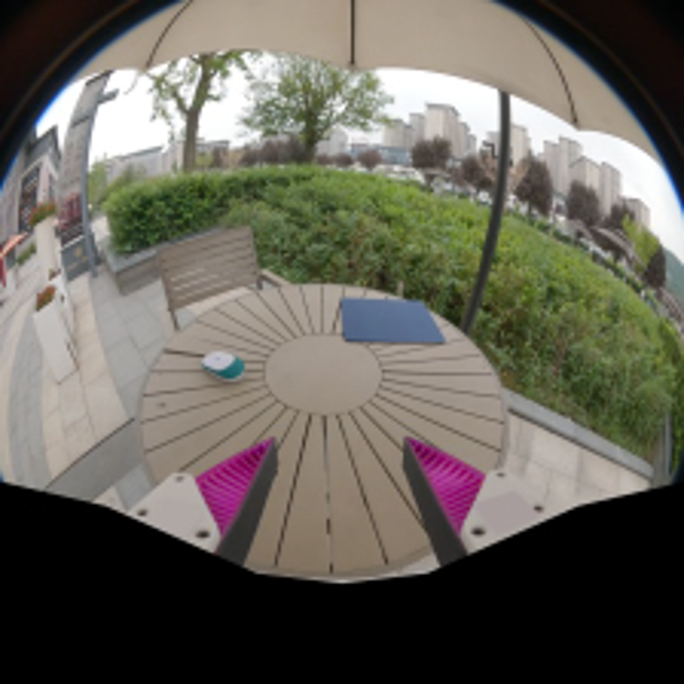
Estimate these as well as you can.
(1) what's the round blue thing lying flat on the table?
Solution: It's rectangular, not round; looks like a flat dark blue mat or folder
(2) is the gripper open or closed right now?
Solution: Open
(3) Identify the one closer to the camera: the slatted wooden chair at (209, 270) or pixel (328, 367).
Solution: Pixel (328, 367)
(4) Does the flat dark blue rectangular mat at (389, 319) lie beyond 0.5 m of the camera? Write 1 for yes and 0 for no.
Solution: 1
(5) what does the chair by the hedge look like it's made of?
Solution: Wood, or wood-look slats
